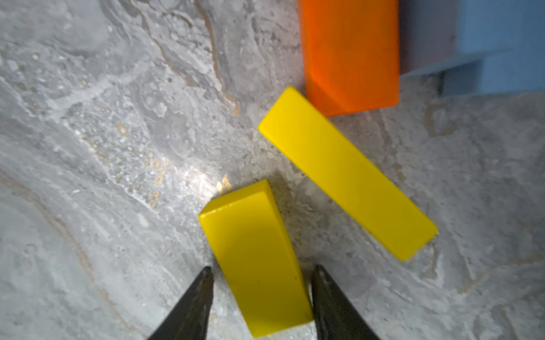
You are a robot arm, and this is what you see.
What distance separates the short yellow block at 256,252 from point 470,253? Answer in m. Reply in plain English. Answer: Straight-line distance, the short yellow block at 256,252 to point 470,253: 0.099 metres.
Out of point 39,305 and the short yellow block at 256,252, which one is the farther away? Reply in plain English. Answer: Comparing the short yellow block at 256,252 and point 39,305, the more distant object is point 39,305.
Compute the depth of point 153,206 in camera coordinates. Answer in m. Reply in plain English. Answer: Point 153,206 has a depth from the camera of 0.093 metres.
